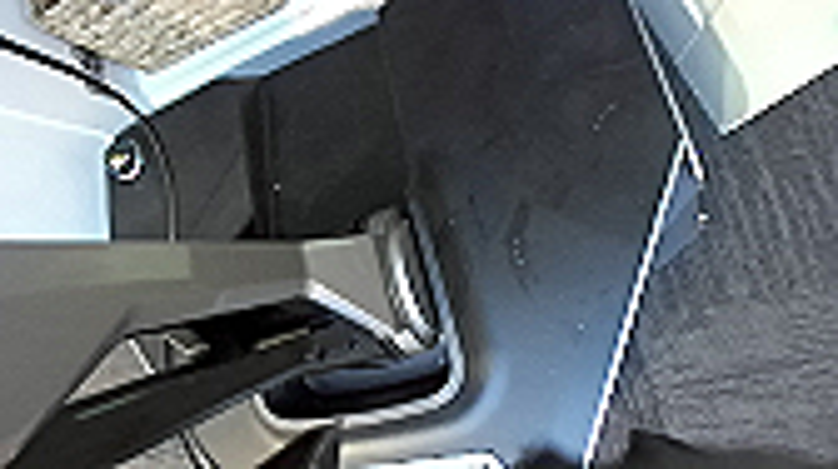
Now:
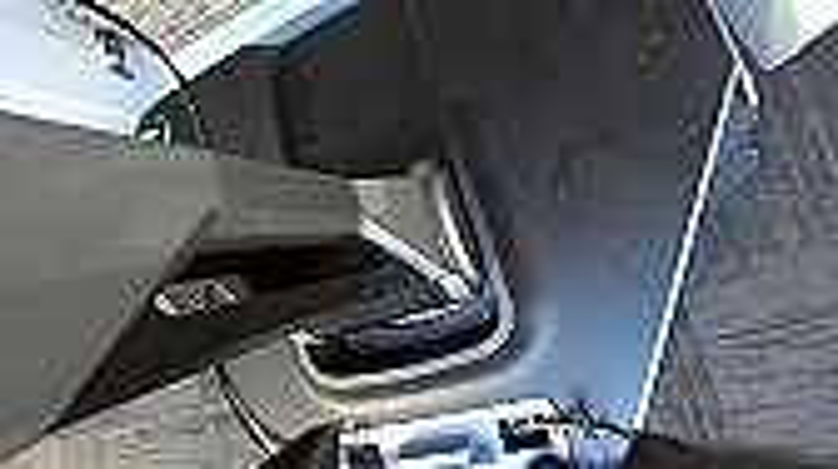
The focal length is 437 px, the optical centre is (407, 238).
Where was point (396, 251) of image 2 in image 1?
[343, 311]
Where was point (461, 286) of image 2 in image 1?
[411, 340]
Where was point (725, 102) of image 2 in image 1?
[670, 178]
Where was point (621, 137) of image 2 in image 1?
[574, 199]
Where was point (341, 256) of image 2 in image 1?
[289, 315]
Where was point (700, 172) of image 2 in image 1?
[646, 242]
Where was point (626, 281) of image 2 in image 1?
[574, 340]
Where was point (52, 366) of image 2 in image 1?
out of view
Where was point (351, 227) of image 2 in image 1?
[295, 289]
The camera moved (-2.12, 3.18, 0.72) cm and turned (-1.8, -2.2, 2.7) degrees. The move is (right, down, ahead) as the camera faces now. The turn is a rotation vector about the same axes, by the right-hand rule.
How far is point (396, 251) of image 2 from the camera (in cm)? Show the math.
Same point in image 1: (343, 311)
Lens distortion: small
Without the rotation = (343, 311) rotated by (1.8, 2.2, -2.7) degrees = (363, 299)
Disparity in y = 299 − 251 = 48 px
Pixels from centre = 299 − 238 = 61 px
Depth = (focal length × move down − pixels from centre × move ahead) ÷ disparity = (437 × 3.18 − 61 × 0.72) ÷ 48 = (1389.66 − 43.92) ÷ 48 = 1345.74 ÷ 48 = 28.0 cm
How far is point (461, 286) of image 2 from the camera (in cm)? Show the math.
Same point in image 1: (411, 340)
Lens distortion: small
Without the rotation = (411, 340) rotated by (1.8, 2.2, -2.7) degrees = (432, 325)
Disparity in y = 325 − 286 = 39 px
Pixels from centre = 325 − 238 = 87 px
Depth = (focal length × move down − pixels from centre × move ahead) ÷ disparity = (437 × 3.18 − 87 × 0.72) ÷ 39 = (1389.66 − 62.64) ÷ 39 = 1327.02 ÷ 39 = 34.0 cm
